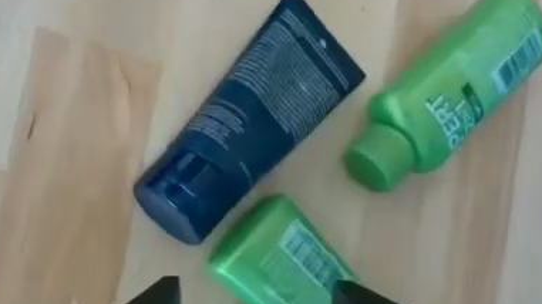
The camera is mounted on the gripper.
true width of the navy tube: 32 mm.
camera range to the navy tube: 147 mm.
the green bottle depth: 168 mm.
